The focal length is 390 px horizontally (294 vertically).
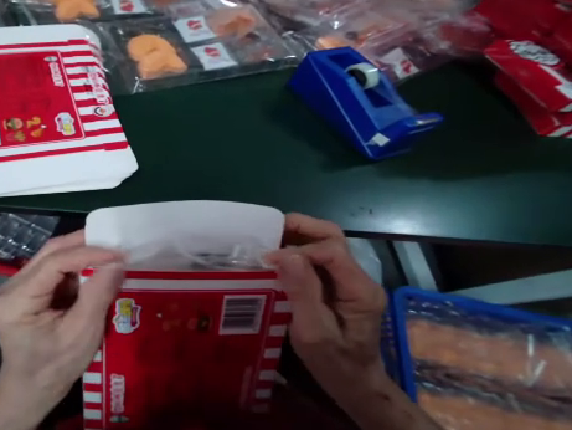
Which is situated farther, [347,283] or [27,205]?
[27,205]

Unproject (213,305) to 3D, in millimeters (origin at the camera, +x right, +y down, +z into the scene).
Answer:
(-45, 71, 260)

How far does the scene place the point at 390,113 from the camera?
0.40 m

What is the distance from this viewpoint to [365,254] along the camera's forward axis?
103.5 centimetres

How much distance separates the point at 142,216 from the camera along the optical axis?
24.3 centimetres

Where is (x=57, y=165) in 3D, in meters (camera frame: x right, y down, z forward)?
(-0.179, -0.047, 0.284)

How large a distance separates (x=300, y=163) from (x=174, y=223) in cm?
25.7

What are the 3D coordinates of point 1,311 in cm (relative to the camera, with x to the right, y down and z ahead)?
(-14.6, 7.0, 19.5)

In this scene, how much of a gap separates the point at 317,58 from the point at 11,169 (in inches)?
13.15

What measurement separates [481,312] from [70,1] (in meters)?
1.06

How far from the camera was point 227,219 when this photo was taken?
0.26 meters

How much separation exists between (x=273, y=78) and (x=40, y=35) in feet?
0.92

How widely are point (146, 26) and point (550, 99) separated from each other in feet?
1.48

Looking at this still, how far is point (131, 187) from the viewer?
0.37 m

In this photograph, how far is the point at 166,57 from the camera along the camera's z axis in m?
0.39

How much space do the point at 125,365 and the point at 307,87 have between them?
37.1cm

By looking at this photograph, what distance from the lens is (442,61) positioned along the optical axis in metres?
0.55

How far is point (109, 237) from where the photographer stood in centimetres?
24.0

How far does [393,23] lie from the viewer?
1.570 feet
